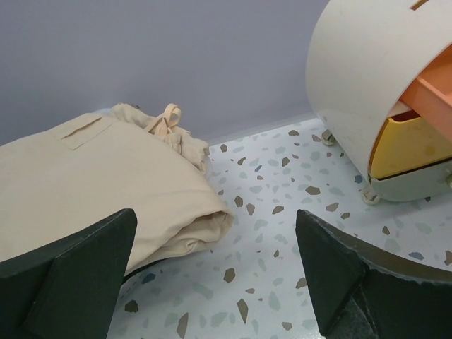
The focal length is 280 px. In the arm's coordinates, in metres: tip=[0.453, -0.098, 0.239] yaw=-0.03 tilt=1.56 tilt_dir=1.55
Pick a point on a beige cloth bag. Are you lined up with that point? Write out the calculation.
Beige cloth bag: pixel (106, 183)
Where the gripper would land, going straight down: (257, 320)
Gap right in the picture ≈ -0.141 m
Gap up in the picture ≈ 0.105 m
Picture right, in the arm's axes = (cos(yaw), sin(yaw)) = (cos(-0.03), sin(-0.03)) = (1.000, -0.030)
Picture up, in the arm's axes = (-sin(yaw), cos(yaw)) = (0.030, 1.000)
Move = gap right · picture right + gap up · picture up = -0.141 · (1.000, -0.030) + 0.105 · (0.030, 1.000) = (-0.138, 0.109) m
Goal = tip + move = (0.453, -0.098) + (-0.138, 0.109) = (0.315, 0.011) m
Distance to move = √((-0.138)² + 0.109²) = 0.176 m
Lined up (within 0.02 m)? 0.176 ≥ 0.02, so no
